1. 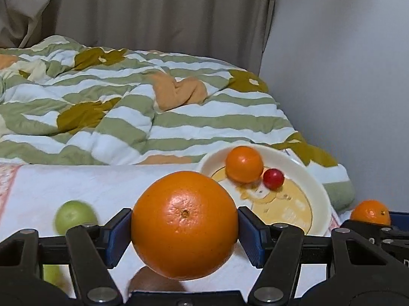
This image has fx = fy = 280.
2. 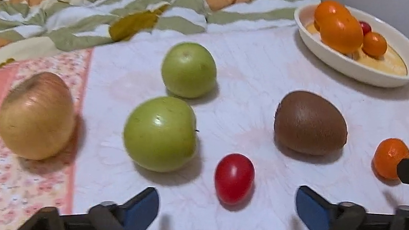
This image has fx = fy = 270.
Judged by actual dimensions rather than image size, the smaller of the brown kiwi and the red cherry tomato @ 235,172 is the red cherry tomato.
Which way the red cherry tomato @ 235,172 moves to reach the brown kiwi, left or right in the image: right.
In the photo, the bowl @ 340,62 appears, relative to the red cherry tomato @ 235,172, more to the right.
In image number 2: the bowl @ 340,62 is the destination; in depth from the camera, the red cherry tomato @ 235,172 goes farther
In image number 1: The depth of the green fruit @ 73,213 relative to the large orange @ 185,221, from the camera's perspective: farther.
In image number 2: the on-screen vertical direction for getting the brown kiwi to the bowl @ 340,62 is up
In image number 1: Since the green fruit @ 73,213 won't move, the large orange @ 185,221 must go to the left in the image to meet it.
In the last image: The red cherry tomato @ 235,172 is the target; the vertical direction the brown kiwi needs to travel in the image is down.
